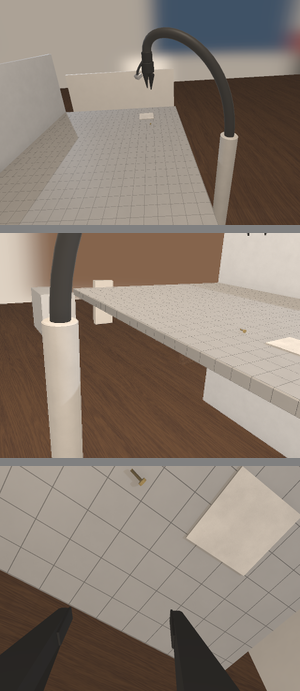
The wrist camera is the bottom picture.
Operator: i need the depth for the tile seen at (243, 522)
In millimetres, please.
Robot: Somewhere near 334 millimetres.
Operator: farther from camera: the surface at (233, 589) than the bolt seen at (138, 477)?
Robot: Yes.
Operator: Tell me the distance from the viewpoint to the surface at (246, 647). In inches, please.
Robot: The depth is 17.7 inches.
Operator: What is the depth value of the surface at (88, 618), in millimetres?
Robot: 1451 millimetres.
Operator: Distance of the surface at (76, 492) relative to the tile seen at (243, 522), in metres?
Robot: It comes to 0.206 metres.
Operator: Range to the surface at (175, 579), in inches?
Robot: That's 14.9 inches.
